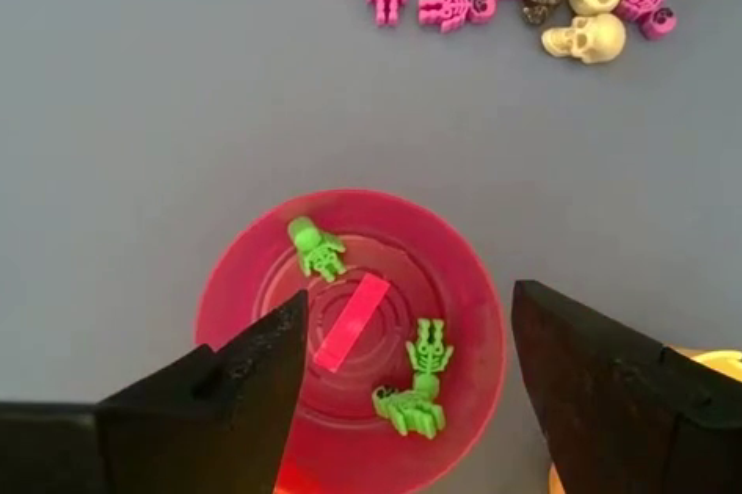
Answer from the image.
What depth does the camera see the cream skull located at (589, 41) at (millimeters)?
The depth is 222 mm.
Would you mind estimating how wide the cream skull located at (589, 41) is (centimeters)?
I'd say 2.0 cm.
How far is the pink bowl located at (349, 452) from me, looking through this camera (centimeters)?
Maybe 21.7 cm.
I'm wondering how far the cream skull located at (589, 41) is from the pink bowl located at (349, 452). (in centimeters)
Roughly 20.7 cm.
